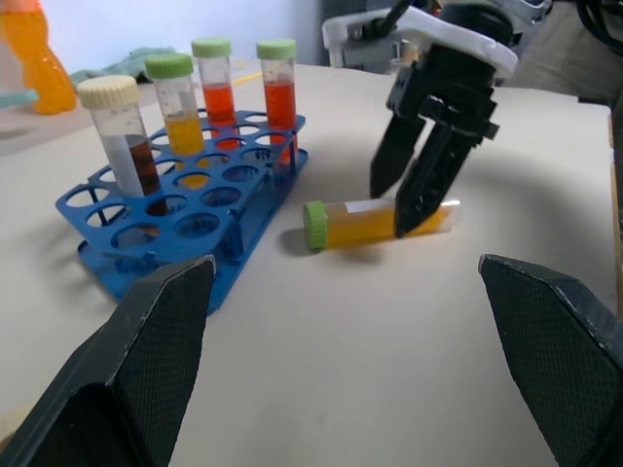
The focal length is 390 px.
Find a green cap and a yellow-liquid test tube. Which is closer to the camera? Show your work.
Green cap: pixel (275, 49), depth ≈ 32.0 cm
Yellow-liquid test tube: pixel (169, 70), depth ≈ 27.5 cm
Compare the depths: 27.5 < 32.0
Answer: yellow-liquid test tube
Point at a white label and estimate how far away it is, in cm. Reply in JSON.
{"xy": [371, 204], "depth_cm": 27.2}
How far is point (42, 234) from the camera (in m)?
0.309
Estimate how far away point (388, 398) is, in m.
0.184
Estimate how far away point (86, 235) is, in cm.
22.9
